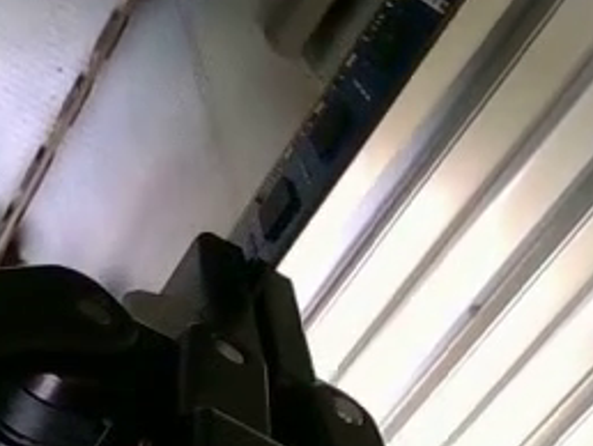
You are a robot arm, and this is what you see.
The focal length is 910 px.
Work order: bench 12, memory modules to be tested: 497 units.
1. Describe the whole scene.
A black gripper at the lower left holds a dark blue circuit board that slants up toward the top of the photo. To the right are bright, pale slats separated by darker grey bands, running diagonally. On the left is a pale grey surface crossed by a thin dark brownish line.
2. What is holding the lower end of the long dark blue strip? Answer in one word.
Gripper
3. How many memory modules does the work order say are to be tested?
497 units
4. Give the depth of point (106,327) relative to the camera. Use millimeters.
108 mm
5. Point (398,139) — depth? Use millimeters.
218 mm
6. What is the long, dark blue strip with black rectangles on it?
It is a circuit board that looks like a RAM module.
7. Tell me how far into the scene the ram at (357,67) sits, measured from the camera. Use millimeters.
152 mm
8. What's the distance to point (373,28) from the camera position? Use millimeters.
151 mm
